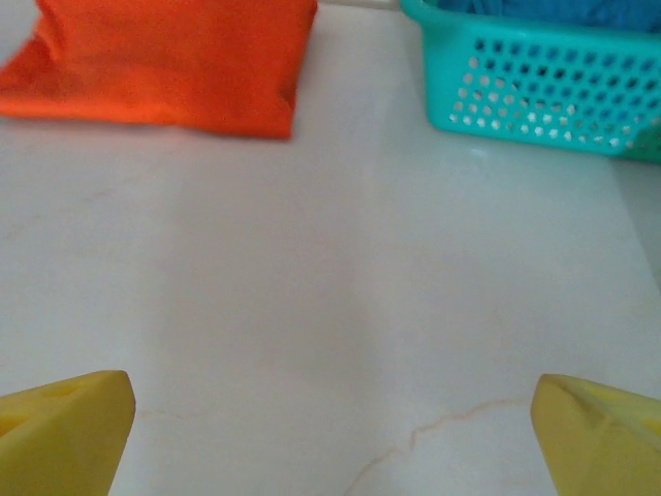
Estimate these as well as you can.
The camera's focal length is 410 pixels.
Q: Tell me the distance between the camera and the surface at (551, 270). Answer in a sentence.
A: The surface at (551, 270) has a depth from the camera of 10.1 in.
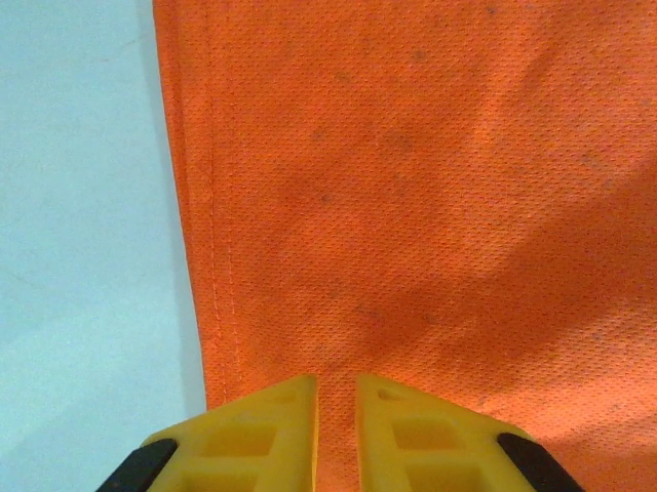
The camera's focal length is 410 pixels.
Q: Tell me the distance between the camera and the shirt located at (431, 185). Answer in a sentence.
A: The shirt located at (431, 185) has a depth from the camera of 4.0 in.
